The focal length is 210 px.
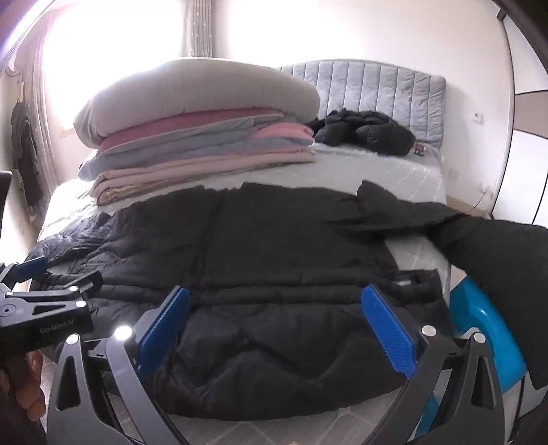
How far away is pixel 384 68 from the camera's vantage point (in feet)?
3.614

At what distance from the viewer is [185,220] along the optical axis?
1.417ft

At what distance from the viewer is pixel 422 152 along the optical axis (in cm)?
95.1

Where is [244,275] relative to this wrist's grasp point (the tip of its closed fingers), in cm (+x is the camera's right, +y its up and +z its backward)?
(-4.7, -3.2, -17.6)

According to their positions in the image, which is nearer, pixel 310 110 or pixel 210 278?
pixel 210 278

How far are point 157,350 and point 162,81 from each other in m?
0.702

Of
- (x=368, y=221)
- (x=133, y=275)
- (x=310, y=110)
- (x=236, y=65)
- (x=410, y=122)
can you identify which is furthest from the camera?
(x=410, y=122)

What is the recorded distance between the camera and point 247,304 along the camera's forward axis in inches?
10.47

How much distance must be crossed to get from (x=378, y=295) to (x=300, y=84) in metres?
0.797

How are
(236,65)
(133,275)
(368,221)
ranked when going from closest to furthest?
(133,275) < (368,221) < (236,65)

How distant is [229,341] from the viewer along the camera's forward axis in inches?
8.54

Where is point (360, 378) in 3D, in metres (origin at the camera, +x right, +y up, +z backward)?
(0.093, -0.164, -0.177)

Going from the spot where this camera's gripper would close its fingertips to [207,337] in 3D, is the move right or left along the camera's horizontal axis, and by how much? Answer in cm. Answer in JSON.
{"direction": "left", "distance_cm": 8.2}

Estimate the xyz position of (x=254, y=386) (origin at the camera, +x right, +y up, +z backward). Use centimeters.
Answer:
(-2.2, -16.2, -17.3)

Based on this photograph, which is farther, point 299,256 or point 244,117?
point 244,117

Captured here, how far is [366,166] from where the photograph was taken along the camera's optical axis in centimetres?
71.7

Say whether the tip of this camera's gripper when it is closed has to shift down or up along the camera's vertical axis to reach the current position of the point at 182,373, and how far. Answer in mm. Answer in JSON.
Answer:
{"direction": "down", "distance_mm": 125}

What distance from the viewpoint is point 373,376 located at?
175 mm

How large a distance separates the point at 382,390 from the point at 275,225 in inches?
13.18

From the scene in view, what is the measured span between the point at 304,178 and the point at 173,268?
0.462 m

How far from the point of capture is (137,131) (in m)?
0.528

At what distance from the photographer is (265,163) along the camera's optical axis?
72.0 centimetres

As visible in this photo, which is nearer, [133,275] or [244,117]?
[133,275]

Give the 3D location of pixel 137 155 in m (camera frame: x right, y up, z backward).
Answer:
(-0.473, 0.252, -0.576)

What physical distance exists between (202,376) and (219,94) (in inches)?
28.22

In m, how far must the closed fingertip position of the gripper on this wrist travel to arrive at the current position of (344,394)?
0.160

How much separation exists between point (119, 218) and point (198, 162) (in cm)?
32.2
